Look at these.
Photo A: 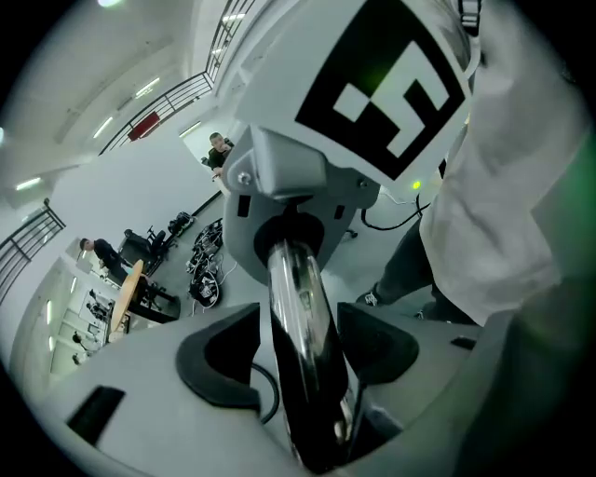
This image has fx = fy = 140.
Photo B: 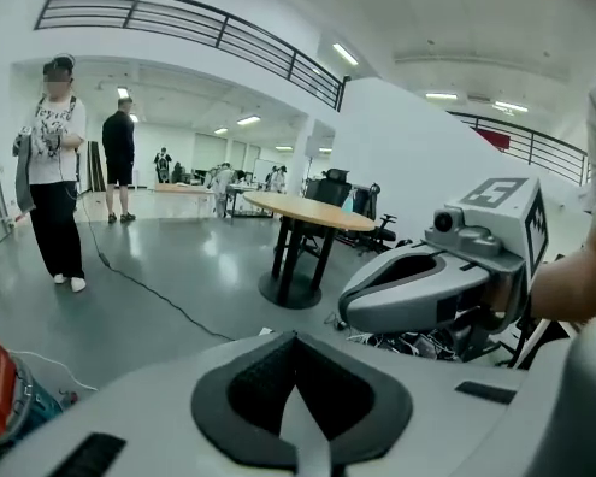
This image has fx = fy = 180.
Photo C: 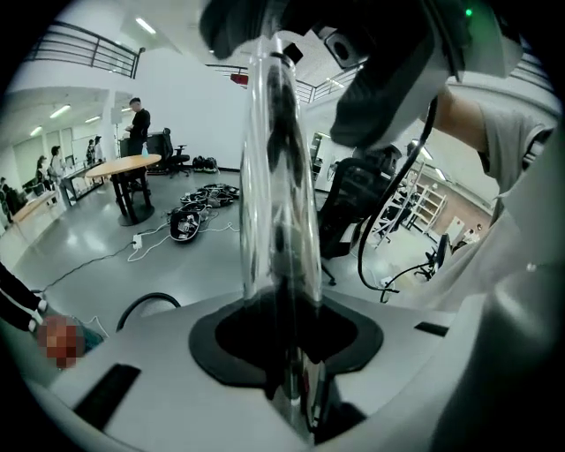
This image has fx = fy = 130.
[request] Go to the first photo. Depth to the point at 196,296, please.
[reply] Its depth is about 1.27 meters.
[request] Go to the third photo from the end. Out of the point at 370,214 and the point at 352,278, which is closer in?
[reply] The point at 352,278 is closer to the camera.
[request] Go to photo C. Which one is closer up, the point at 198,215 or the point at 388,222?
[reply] That's the point at 198,215.
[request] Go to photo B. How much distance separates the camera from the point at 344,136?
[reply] The point at 344,136 sits about 3.89 meters away.
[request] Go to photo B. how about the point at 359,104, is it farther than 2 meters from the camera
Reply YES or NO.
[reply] YES
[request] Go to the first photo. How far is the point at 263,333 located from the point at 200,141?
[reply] Roughly 6.76 meters in a straight line.
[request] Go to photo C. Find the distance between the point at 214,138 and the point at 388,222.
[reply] They're about 4.61 meters apart.
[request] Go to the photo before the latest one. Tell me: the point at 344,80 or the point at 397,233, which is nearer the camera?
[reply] the point at 397,233
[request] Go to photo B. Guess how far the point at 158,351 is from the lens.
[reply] Estimated at 0.72 meters.
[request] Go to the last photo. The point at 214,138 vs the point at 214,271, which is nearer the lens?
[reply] It's the point at 214,271.
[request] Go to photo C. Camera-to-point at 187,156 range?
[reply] It's 2.78 meters away.
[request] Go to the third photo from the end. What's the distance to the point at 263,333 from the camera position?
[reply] Around 1.01 meters.
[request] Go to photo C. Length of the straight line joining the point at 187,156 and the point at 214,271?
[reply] That's roughly 3.28 meters.
